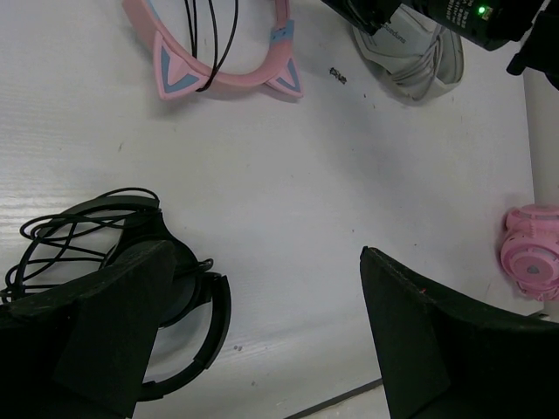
**How far away from the viewer does the spot at (209,205) sit?**
12.7 in.

**Let me know the depth of the spot at (362,215).**
17.0 in.

**Depth to the spot at (345,108), please.**
16.9 in.

**what is distance of the spot at (440,16) to the camera**
9.3 in.

**Is the spot at (251,327) at a shallower depth than the spot at (350,221)?**
Yep.

**What's the distance to the spot at (141,13) from the camera position?**
10.1 in.

